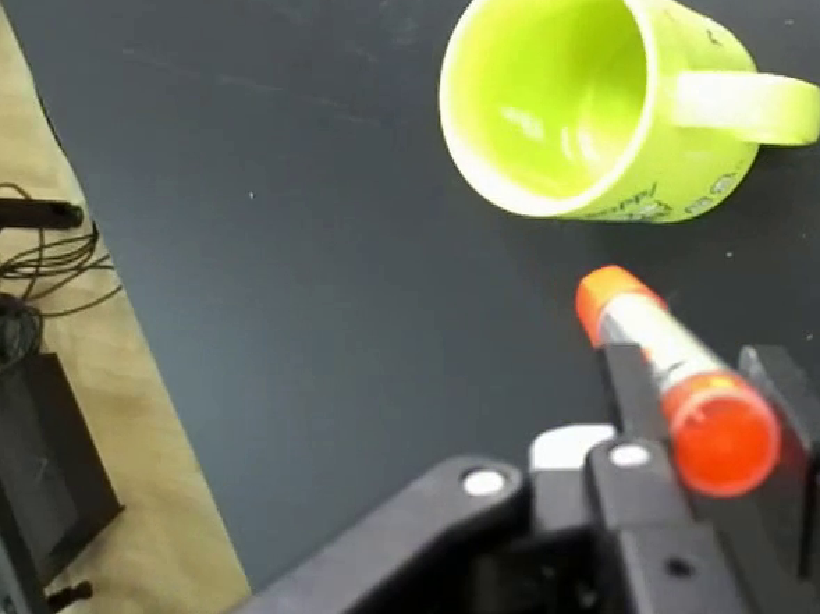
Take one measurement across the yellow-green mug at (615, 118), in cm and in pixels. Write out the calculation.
Actual size ≈ 12.4 cm
Endpoints: (451, 36), (742, 182)
Apparent size = sqrt((742 - 451)^2 + (182 - 36)^2) = 326 px
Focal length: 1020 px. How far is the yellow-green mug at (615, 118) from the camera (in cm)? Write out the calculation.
Distance from the camera = focal length * actual size / apparent size = 1020 * 12.4 / 326 = 38.8 cm
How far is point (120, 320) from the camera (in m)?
1.888
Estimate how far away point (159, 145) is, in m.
0.611
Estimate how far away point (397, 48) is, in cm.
50.3
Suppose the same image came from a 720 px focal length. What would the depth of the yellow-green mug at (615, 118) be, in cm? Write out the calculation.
Distance from the camera = focal length * actual size / apparent size = 720 * 12.4 / 326 = 27.4 cm
